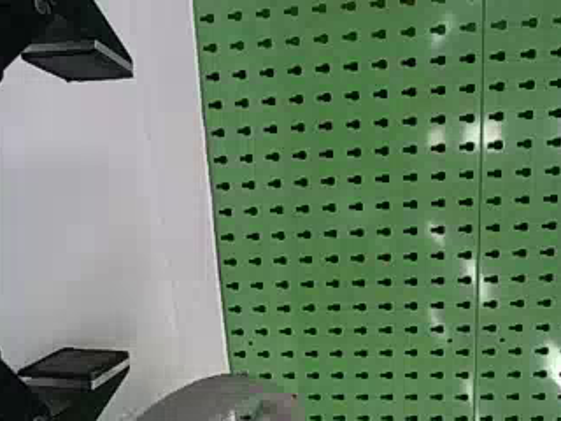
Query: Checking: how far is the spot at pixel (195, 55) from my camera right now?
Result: 63.9 cm.
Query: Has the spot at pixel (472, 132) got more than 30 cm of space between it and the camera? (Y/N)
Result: Y.
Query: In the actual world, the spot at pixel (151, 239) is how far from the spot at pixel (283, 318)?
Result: 28.8 cm.
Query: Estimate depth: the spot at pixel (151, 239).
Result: 53.0 cm.
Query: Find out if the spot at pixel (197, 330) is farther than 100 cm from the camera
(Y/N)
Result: N.
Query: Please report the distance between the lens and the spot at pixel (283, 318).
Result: 69.0 cm.
